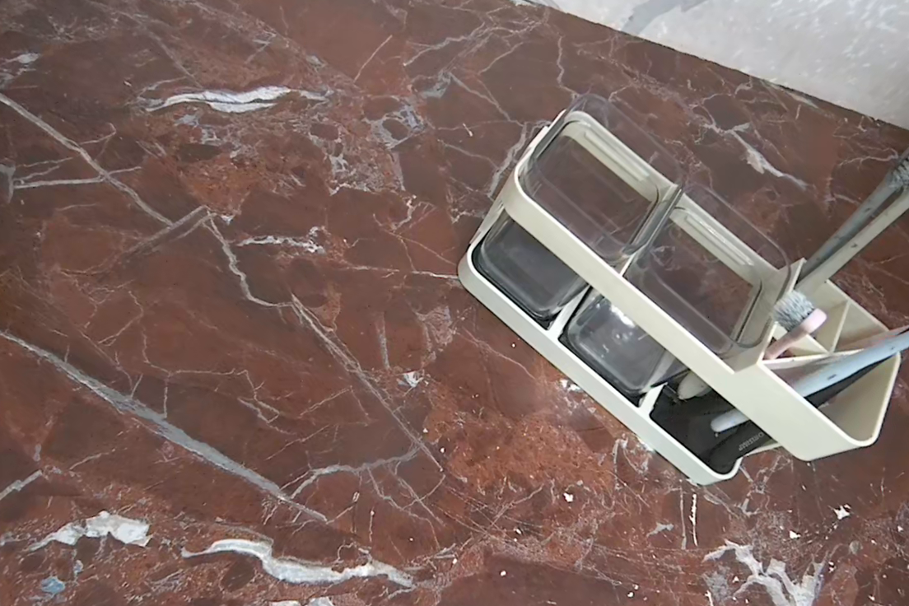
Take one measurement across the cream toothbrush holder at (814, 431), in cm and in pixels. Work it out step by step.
Physical size ≈ 22.1 cm
Edges: (503, 183), (847, 450)
Apparent size = sqrt((847 - 503)^2 + (450 - 183)^2) = 435 px
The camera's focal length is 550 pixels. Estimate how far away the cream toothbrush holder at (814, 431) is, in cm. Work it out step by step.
Distance from the camera = focal length * physical size / apparent size = 550 * 22.1 / 435 = 27.9 cm
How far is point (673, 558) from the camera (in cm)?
36.1
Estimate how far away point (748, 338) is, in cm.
29.9
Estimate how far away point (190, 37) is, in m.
0.401
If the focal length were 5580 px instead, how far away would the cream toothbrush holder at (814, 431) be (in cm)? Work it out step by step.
Distance from the camera = focal length * physical size / apparent size = 5580 * 22.1 / 435 = 283.5 cm
